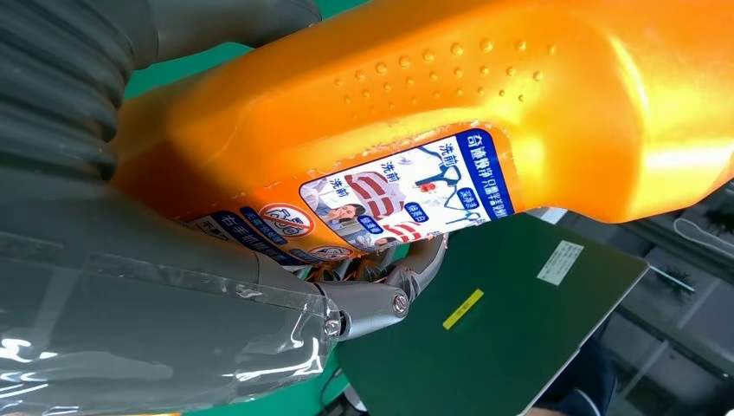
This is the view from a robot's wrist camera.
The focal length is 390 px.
> Estimate the distance from the camera to point <466, 318>. Use cm. Reply in plain English.
Estimated at 23.5 centimetres.
